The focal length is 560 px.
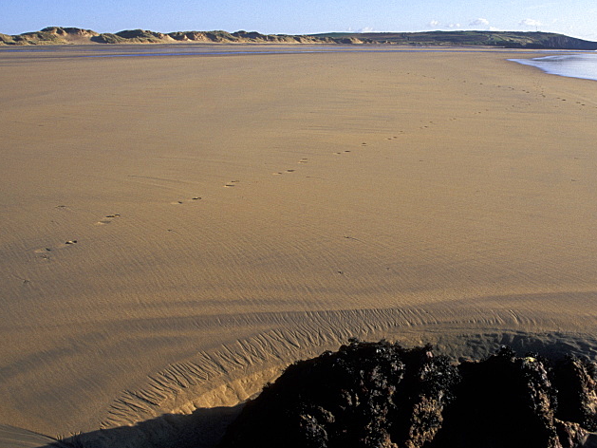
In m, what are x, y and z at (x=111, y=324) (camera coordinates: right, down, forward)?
(-1.16, 0.63, 3.70)

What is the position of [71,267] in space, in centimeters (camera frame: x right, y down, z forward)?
(-168, 32, 444)

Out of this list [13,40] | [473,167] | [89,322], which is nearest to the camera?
[89,322]

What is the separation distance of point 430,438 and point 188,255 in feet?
8.92

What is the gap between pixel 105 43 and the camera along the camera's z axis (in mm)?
72452

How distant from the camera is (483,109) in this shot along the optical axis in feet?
38.5

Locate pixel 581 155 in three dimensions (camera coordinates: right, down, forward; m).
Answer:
(3.92, -0.95, 7.41)

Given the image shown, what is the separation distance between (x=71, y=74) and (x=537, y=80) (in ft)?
54.5

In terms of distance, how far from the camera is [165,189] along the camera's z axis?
246 inches

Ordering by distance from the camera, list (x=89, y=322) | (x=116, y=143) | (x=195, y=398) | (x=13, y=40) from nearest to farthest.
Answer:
1. (x=195, y=398)
2. (x=89, y=322)
3. (x=116, y=143)
4. (x=13, y=40)

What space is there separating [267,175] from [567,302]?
3935mm

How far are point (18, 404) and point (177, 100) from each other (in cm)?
1082

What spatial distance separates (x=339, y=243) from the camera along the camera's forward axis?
4.73 metres

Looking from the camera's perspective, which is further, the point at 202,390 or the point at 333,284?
the point at 333,284

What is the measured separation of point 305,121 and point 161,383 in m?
7.46

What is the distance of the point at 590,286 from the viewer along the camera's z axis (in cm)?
386

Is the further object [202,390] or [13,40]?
[13,40]

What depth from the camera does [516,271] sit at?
13.5 feet

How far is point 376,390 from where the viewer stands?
236 cm

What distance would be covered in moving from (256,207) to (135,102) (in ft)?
26.3

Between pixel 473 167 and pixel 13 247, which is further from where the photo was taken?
pixel 473 167

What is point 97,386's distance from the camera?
10.2 ft

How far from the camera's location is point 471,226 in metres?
5.00
